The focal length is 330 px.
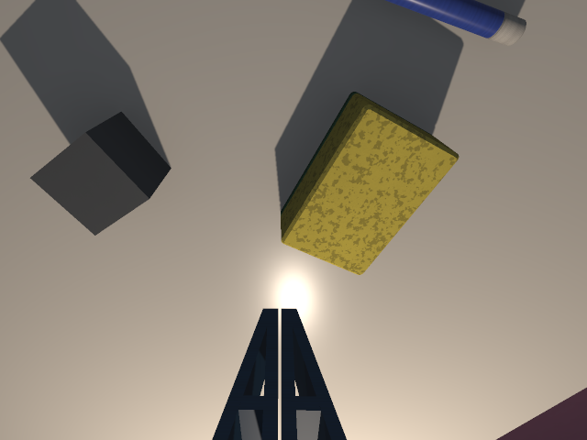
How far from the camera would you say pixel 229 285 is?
11.18 inches

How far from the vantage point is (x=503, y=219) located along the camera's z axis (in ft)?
0.858

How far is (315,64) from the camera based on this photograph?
198 mm

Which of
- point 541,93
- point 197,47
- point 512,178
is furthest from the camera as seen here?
point 512,178

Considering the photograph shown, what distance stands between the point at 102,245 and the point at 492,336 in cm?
36.5

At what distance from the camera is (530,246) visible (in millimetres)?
276

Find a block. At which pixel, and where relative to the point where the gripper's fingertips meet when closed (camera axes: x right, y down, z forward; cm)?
(104, 173), offset (-10.1, -5.6, 8.4)

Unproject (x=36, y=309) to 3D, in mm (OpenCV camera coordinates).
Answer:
(-237, 82, 289)

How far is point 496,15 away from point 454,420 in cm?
42.4

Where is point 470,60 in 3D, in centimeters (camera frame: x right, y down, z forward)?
(10.3, -9.4, 20.2)

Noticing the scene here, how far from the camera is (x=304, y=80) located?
0.202 m

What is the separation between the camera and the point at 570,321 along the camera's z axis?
32.4 cm

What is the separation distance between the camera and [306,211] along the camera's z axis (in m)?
0.203

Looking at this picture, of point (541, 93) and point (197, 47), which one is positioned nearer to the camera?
point (197, 47)

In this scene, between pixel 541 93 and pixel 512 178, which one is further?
pixel 512 178

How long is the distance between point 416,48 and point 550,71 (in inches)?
3.30

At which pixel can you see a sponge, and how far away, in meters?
(362, 185), 0.196 meters

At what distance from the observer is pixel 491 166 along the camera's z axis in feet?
0.781

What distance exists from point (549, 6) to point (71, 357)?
1.540ft
